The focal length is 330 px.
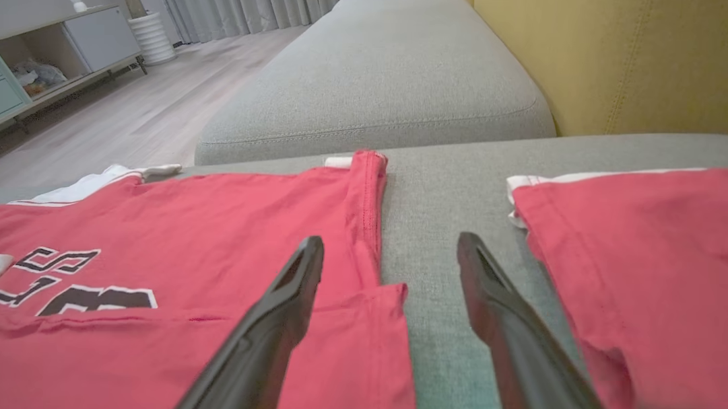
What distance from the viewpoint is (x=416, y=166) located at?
281mm

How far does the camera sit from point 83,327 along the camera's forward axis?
179 millimetres

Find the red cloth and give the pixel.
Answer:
[681, 266]

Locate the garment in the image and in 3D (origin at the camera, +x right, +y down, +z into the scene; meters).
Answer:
[156,220], at (-0.160, 0.013, 0.265)

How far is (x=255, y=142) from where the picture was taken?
49.3 centimetres

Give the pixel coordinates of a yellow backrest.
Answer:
(627, 38)

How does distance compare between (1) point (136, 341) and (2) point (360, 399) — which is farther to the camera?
(1) point (136, 341)

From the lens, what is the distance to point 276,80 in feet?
1.980

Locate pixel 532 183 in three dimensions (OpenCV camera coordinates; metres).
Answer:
(0.099, -0.012, 0.190)

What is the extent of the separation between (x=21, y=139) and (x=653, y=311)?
2.749m

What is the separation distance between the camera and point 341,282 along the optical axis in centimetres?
17.6

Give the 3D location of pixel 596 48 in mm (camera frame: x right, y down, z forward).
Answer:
(272, -184, 374)

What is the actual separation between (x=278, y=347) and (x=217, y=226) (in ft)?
0.623

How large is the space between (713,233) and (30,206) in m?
0.495

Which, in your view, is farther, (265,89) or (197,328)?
(265,89)

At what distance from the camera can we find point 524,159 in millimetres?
267

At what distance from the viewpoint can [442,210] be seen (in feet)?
0.715

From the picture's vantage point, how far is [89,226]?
0.276 meters

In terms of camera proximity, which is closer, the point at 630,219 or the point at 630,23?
the point at 630,219

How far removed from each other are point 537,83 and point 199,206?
0.536 meters
